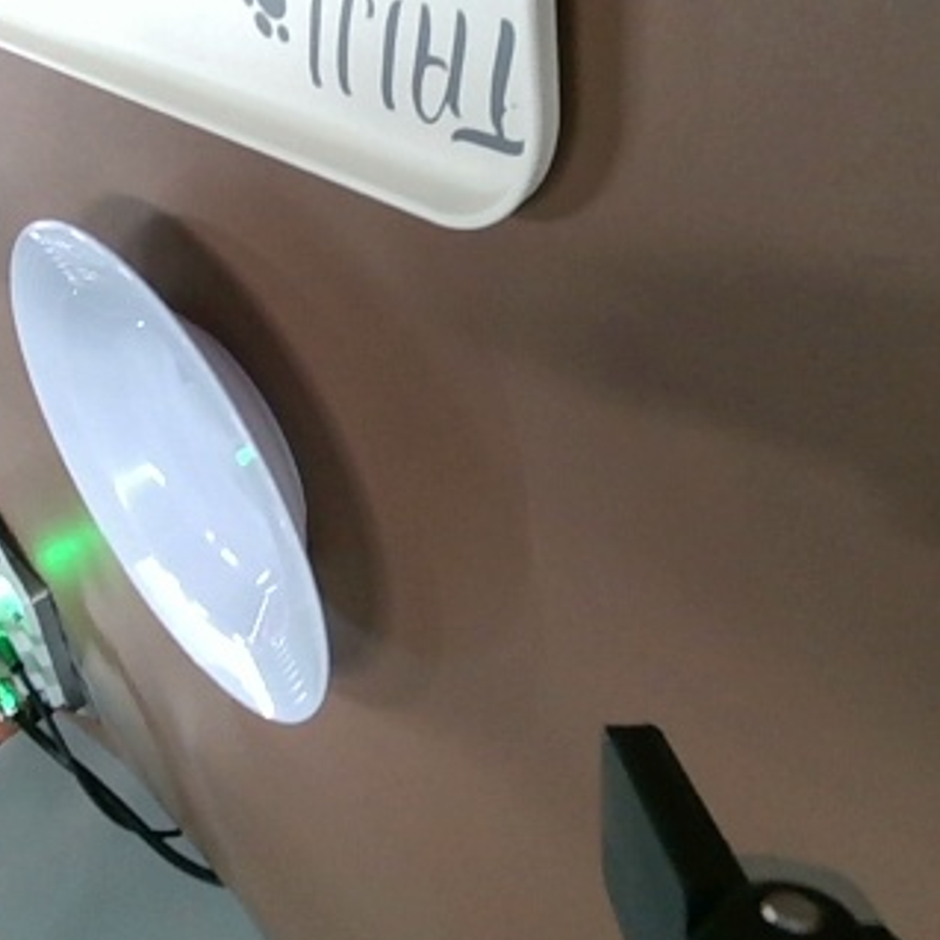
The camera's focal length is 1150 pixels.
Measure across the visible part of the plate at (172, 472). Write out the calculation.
Physical size: about 20.3 cm
Opposite edges: (43, 221), (319, 705)
Size in the image = sqrt((319 - 43)^2 + (705 - 221)^2) = 557 px
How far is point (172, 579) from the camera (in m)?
0.516
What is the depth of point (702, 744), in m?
0.293
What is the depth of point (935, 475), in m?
0.203
